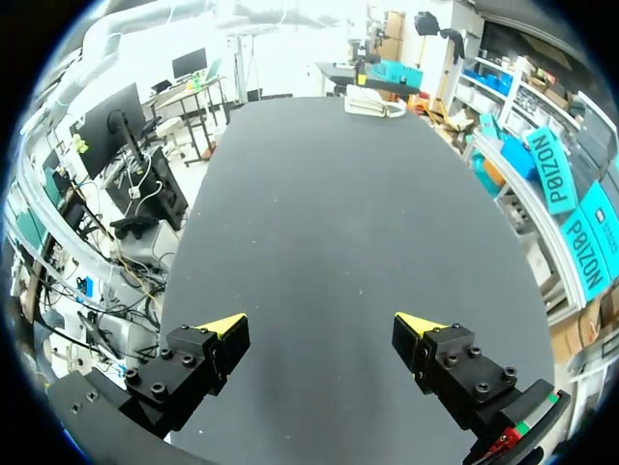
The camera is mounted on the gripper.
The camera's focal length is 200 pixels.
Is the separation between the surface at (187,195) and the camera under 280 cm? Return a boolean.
True
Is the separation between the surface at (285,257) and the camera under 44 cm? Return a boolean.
True
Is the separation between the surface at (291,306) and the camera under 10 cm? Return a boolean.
False
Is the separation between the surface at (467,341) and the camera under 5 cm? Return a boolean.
False
